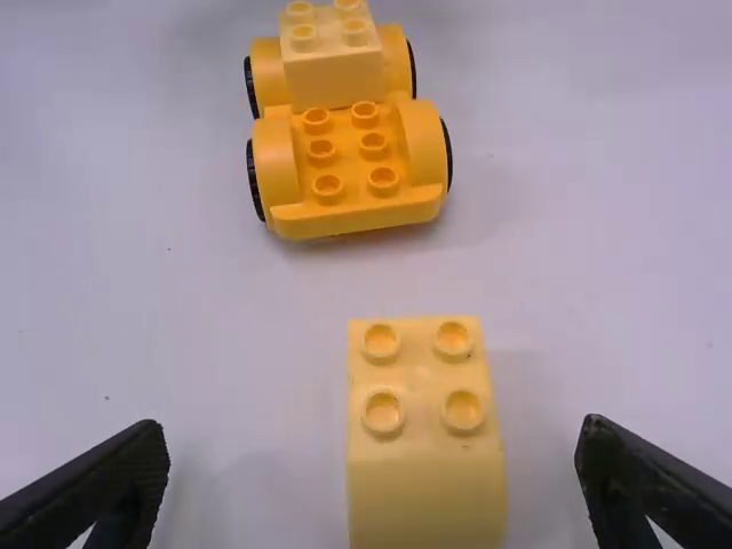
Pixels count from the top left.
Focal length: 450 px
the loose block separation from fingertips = 1.4cm
